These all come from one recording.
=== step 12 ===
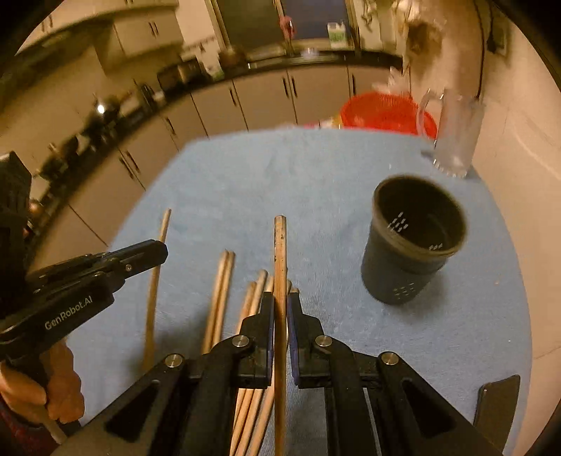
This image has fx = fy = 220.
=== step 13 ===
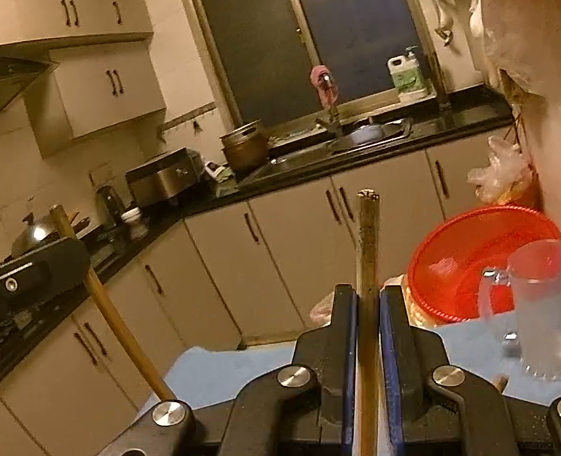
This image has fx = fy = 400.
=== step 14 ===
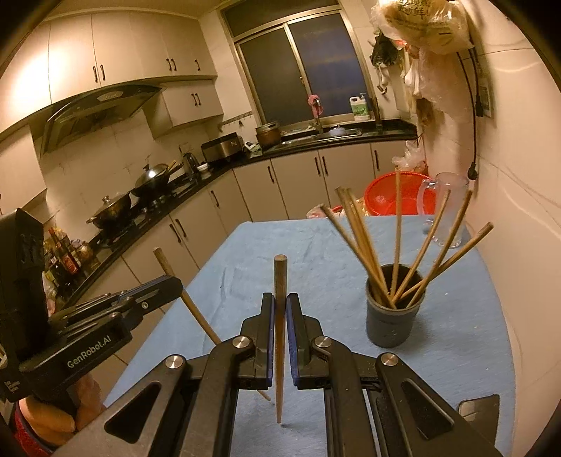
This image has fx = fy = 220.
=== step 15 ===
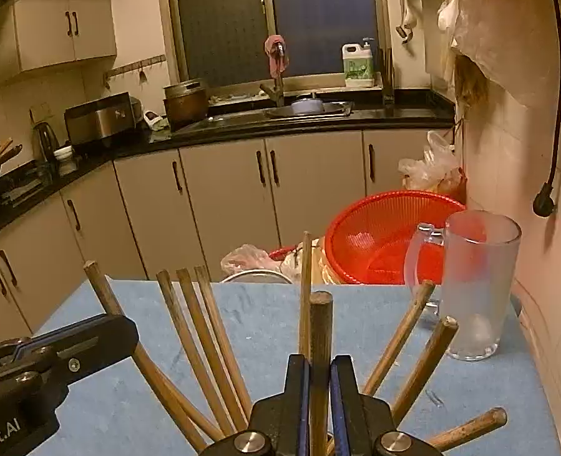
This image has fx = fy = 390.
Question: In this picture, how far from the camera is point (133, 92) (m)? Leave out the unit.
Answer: 1.999

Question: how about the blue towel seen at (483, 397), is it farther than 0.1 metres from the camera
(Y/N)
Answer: Y

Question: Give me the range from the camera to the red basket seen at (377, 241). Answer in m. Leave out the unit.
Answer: 0.912

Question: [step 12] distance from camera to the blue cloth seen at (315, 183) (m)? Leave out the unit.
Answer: 0.311

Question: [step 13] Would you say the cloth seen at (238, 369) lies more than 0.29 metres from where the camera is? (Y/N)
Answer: Y

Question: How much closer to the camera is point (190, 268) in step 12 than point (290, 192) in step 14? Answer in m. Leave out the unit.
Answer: 1.374

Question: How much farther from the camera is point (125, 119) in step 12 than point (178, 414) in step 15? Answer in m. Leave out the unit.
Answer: 0.862

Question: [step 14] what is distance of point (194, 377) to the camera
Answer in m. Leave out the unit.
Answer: 0.064

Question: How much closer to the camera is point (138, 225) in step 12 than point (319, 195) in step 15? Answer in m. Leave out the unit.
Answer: 1.127

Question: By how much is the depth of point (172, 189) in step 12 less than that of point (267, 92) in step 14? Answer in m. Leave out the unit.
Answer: 1.342

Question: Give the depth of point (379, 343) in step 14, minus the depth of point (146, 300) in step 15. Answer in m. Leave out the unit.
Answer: -0.304

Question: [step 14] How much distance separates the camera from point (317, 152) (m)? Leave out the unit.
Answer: 1.365

